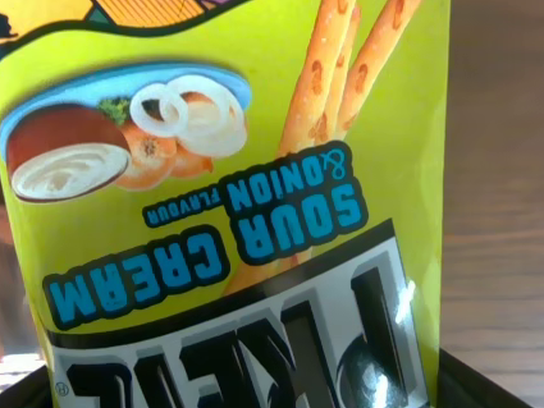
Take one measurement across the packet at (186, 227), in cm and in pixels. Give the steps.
Real span ≈ 7.4 cm
Edge pixels: (12, 227), (439, 227)
Span in pixels = 439 - 12 = 427 px
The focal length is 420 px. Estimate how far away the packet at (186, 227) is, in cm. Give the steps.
Depth = focal length * real span / span in pixels = 420 * 7.4 / 427 = 7.3 cm
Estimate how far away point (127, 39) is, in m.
0.065
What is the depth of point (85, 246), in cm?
6.8
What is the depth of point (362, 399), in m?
0.072
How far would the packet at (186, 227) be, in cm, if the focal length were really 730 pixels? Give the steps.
Depth = focal length * real span / span in pixels = 730 * 7.4 / 427 = 12.7 cm
